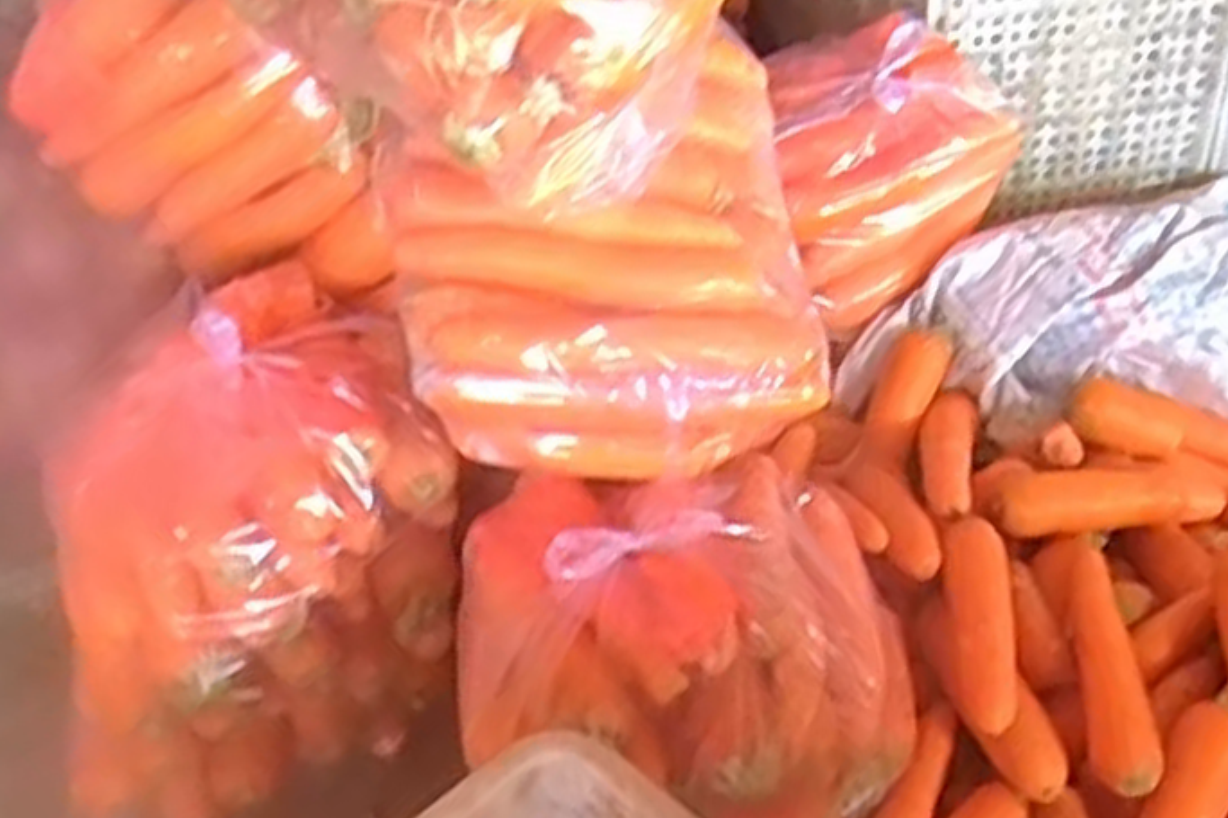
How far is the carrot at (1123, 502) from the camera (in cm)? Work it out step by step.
Endpoints: (993, 510), (1220, 487)
Actual size ≈ 17.8 cm
Apparent size = sqrt((1220 - 993)^2 + (510 - 487)^2) = 228 px
Focal length ≈ 1330 px
Depth = focal length * actual size / apparent size = 1330 * 17.8 / 228 = 103.8 cm
